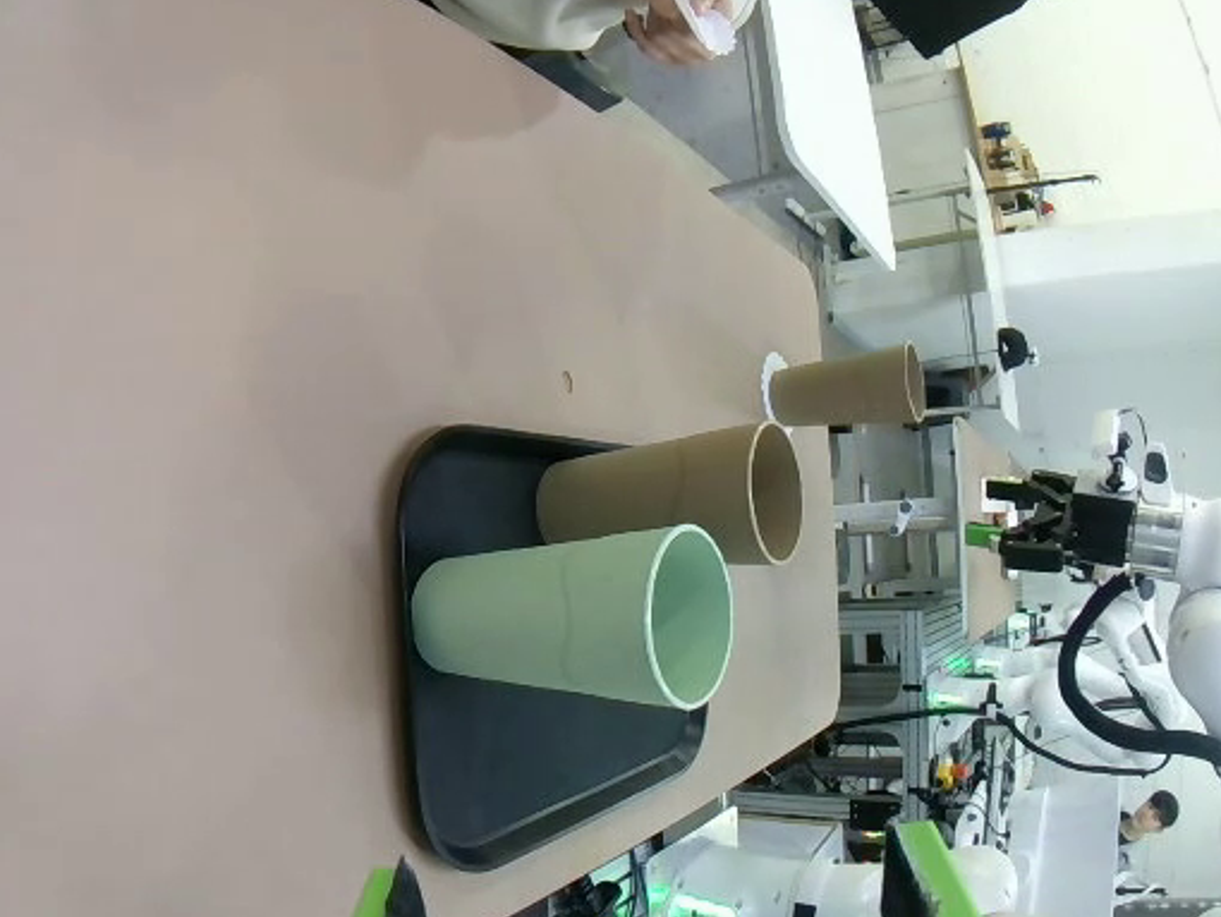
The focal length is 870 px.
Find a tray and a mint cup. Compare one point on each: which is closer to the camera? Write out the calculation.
Tray: at (513, 764), depth ~ 52.9 cm
Mint cup: at (618, 618), depth ~ 37.8 cm
Comparison: 37.8 < 52.9
Closer: mint cup
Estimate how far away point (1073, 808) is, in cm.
230.3
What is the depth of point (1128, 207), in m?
3.775
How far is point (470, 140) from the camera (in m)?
0.525
